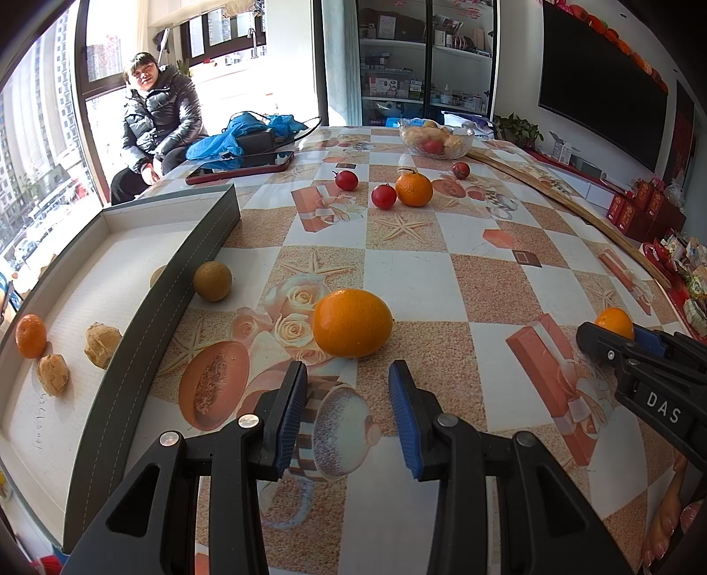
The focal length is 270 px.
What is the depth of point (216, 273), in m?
0.15
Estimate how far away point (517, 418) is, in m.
0.10
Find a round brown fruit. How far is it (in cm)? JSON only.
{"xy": [212, 278], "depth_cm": 15.0}
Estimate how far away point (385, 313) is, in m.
0.12
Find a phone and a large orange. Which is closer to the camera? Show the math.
Phone: pixel (212, 170), depth ≈ 33.5 cm
Large orange: pixel (352, 324), depth ≈ 11.7 cm
Comparison: 11.7 < 33.5
Closer: large orange
